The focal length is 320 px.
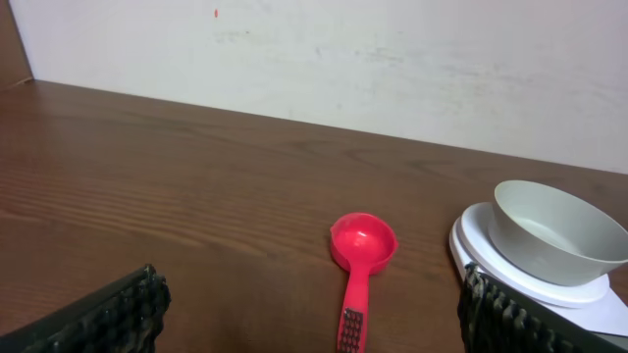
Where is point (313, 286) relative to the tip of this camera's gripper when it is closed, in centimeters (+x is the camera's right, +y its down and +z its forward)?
(-0.2, 6.7, 19.8)

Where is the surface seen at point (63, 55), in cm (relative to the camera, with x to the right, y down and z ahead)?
(-46.7, -22.4, 58.0)

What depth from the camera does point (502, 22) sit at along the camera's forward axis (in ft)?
1.641

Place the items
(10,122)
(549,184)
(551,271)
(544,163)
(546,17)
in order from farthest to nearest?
(544,163)
(549,184)
(546,17)
(10,122)
(551,271)

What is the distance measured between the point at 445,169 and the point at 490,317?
484mm

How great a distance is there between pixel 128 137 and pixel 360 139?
37.7 centimetres

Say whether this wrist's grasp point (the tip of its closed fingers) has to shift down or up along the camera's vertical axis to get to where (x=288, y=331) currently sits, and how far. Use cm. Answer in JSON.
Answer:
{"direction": "down", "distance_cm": 9.0}

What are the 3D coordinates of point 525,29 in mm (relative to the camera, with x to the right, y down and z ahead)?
(333, -236, 504)

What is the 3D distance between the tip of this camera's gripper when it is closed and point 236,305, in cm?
19.8

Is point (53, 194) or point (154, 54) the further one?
point (154, 54)

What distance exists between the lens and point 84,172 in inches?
15.25

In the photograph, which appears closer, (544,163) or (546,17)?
(546,17)

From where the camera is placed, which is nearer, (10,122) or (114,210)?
(114,210)

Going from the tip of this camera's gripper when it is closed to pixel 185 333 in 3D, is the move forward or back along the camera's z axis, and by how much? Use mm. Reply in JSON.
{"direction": "forward", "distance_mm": 145}

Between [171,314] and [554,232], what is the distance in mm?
392

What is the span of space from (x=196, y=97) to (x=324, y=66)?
25.0 centimetres

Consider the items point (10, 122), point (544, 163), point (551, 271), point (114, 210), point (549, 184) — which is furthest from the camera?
point (544, 163)

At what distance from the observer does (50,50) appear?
577 millimetres

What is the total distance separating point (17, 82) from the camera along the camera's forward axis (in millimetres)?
572

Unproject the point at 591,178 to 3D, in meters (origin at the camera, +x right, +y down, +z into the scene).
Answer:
(0.510, 0.003, 0.587)

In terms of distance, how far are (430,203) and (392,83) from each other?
0.773ft

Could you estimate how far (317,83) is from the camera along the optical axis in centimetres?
57.2

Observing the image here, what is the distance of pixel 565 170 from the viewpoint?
60.4 centimetres

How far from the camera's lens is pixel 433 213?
421 millimetres

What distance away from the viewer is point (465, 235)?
33.4 cm

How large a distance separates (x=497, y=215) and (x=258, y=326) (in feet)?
0.790

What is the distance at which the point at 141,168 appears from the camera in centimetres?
41.1
